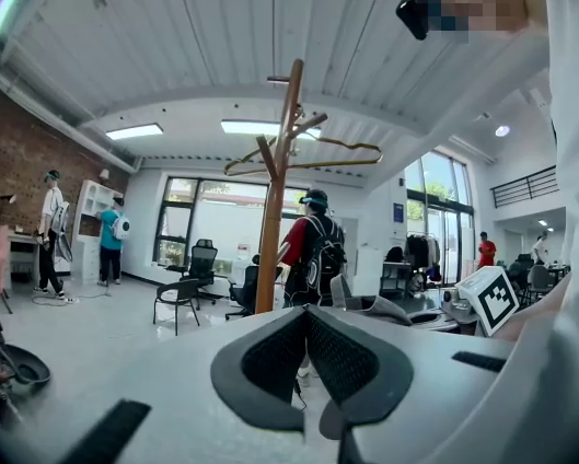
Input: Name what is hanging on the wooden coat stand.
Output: a clothes hanger
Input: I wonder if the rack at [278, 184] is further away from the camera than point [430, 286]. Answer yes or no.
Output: no
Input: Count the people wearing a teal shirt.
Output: There is one person in a teal shirt.
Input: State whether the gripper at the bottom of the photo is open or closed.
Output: The gripper is closed, with its two jaw tips touching.
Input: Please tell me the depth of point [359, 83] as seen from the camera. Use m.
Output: 1.28m
